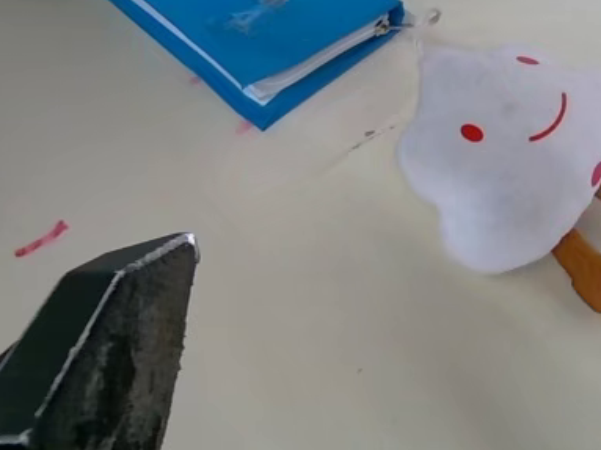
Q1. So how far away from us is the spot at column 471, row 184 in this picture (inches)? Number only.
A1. 8.4

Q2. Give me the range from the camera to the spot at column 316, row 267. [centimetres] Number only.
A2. 21.3

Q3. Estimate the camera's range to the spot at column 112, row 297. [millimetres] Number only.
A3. 71

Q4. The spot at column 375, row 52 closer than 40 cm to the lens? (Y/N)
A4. Y

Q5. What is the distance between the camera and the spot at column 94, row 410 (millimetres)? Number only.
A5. 66

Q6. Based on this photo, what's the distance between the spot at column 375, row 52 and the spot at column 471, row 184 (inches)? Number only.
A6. 3.7

